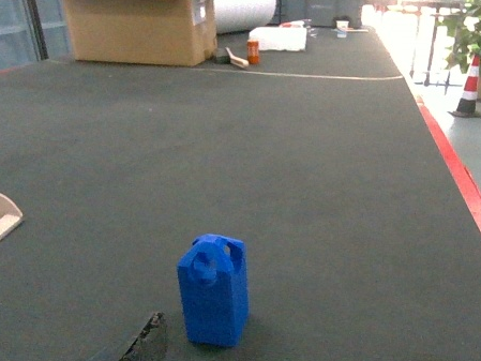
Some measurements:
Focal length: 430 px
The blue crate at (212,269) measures 5 centimeters across.
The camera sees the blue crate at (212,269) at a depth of 34 centimeters.
